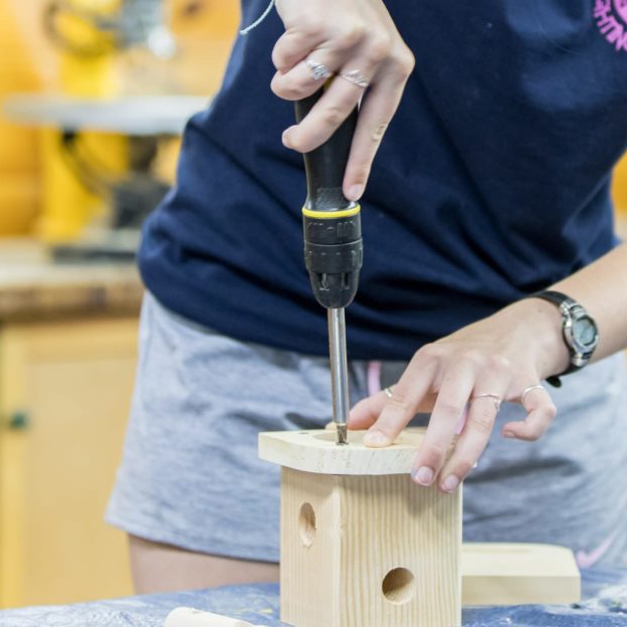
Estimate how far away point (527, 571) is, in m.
2.148
